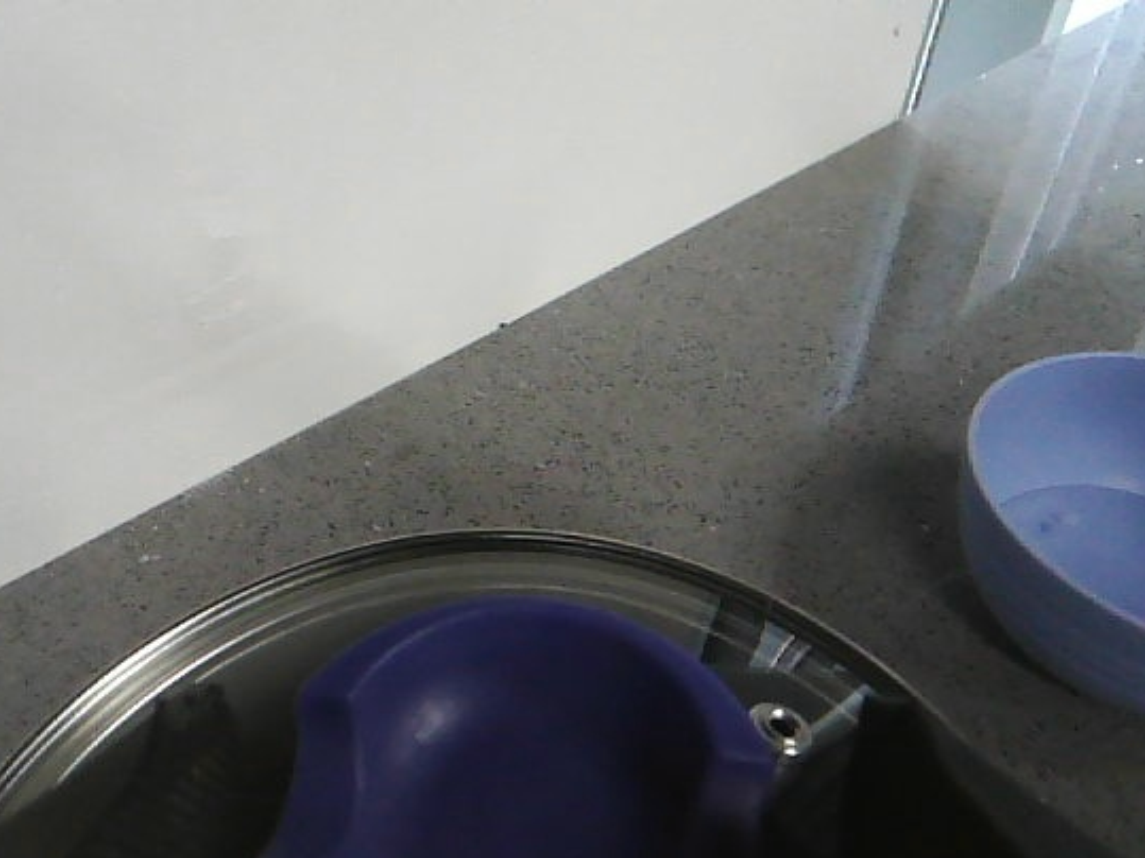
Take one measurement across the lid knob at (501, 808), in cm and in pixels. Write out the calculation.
Physical span ~ 4.6 cm
Opposite edges: (285, 808), (736, 808)
Span in pixels = 736 - 285 = 451 px
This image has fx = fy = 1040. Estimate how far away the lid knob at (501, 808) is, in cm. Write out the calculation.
Distance from the camera = focal length * physical span / span in pixels = 1040 * 4.6 / 451 = 10.6 cm
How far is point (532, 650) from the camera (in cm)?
12.3
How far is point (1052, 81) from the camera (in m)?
0.749
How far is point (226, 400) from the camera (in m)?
0.406
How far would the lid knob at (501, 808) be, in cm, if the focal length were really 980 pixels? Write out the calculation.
Distance from the camera = focal length * physical span / span in pixels = 980 * 4.6 / 451 = 10.0 cm
